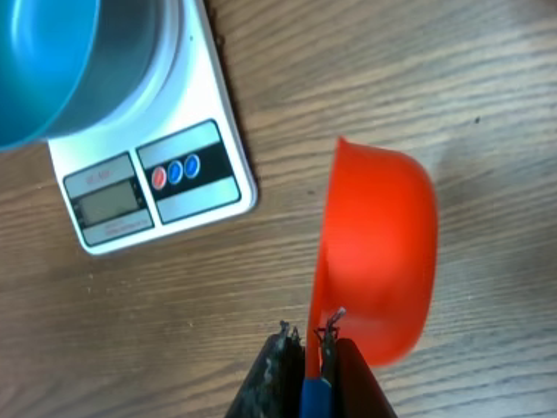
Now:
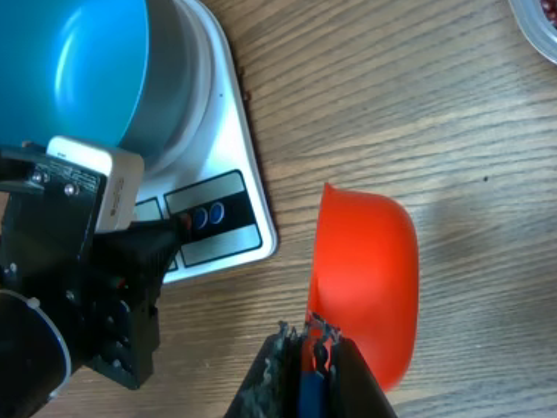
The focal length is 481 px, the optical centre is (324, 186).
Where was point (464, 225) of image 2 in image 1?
[454, 171]
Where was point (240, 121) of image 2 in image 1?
[214, 67]
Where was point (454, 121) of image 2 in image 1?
[443, 59]
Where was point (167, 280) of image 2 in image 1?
[144, 239]
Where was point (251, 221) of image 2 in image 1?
[228, 173]
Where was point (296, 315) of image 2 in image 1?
[282, 272]
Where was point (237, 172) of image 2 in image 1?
[212, 122]
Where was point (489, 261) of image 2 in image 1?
[481, 208]
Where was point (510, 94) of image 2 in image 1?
[503, 27]
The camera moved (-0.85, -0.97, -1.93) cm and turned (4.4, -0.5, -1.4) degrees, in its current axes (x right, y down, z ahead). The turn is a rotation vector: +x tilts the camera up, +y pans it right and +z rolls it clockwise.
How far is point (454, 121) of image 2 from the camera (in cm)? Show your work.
Same point in image 1: (443, 59)
Lens distortion: small
Corrected for the turn = (443, 59) rotated by (-4.4, 0.5, 1.4) degrees = (448, 100)
Shift in y = 100 − 121 = -21 px
Pixels from centre = 100 − 186 = -86 px
Depth = (focal length × move down − pixels from centre × move ahead) / shift = (481 × (-0.97) − (-86) × (-1.93)) / (-21) = (-466.57 − 165.98) / (-21) = -632.55 / (-21) = 30.1 cm
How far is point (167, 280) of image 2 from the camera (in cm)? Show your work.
Same point in image 1: (144, 239)
Lens distortion: small
Corrected for the turn = (144, 239) rotated by (-4.4, 0.5, 1.4) degrees = (145, 272)
Shift in x = 145 − 167 = -22 px
Pixels from centre = 145 − 324 = -179 px
Depth = (focal length × move right − pixels from centre × move ahead) / shift = (481 × (-0.85) − (-179) × (-1.93)) / (-22) = (-408.85 − 345.47) / (-22) = -754.32 / (-22) = 34.3 cm
